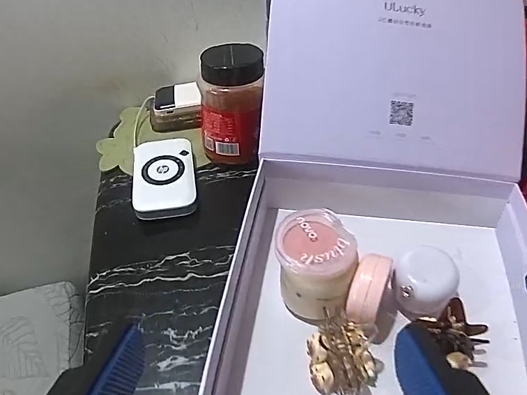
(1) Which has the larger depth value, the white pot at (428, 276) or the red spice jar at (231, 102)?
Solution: The red spice jar
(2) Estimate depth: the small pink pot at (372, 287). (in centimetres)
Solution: About 26.3 centimetres
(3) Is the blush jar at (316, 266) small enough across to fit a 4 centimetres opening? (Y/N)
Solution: N
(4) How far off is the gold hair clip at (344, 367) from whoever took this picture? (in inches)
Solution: About 9.9 inches
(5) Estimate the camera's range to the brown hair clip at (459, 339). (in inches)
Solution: About 9.8 inches
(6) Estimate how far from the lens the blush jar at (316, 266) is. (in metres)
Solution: About 0.264 metres
